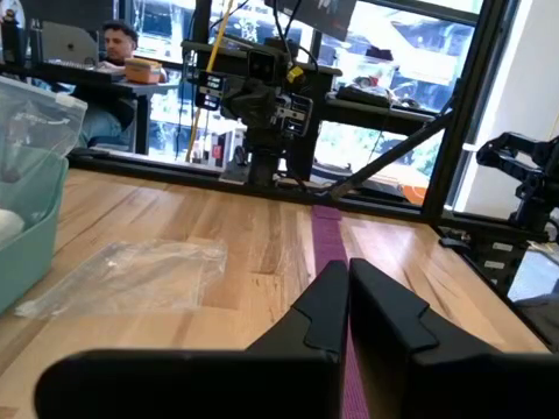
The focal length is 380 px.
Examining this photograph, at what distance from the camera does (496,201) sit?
3081mm

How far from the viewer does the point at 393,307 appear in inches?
2.81

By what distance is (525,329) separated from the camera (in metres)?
0.474

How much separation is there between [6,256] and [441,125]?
72.9 cm

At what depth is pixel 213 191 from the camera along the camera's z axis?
0.746m

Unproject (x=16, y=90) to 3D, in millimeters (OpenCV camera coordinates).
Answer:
(-249, -114, 375)

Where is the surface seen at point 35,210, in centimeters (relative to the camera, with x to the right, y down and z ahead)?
(-25.1, 0.1, 40.5)

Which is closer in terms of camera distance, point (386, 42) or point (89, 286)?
point (89, 286)

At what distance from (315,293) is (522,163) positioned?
875mm

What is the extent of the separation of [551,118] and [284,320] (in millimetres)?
3304

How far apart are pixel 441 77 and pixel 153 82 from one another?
1.990 m

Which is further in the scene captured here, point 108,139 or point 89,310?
point 108,139

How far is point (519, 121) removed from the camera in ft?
8.725

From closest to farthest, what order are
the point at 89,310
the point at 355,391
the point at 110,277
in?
the point at 355,391 → the point at 89,310 → the point at 110,277

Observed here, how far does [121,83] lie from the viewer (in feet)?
7.022

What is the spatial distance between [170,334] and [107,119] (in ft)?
7.555

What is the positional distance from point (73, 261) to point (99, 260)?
0.083 feet

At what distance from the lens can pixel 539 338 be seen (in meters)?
0.470

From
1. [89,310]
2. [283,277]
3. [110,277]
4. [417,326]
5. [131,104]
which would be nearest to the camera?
[417,326]

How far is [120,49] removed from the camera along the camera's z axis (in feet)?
7.638

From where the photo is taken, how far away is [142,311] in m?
0.375

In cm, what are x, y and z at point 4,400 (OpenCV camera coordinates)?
(-18.7, 13.1, 26.7)

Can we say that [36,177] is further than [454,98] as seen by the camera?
No
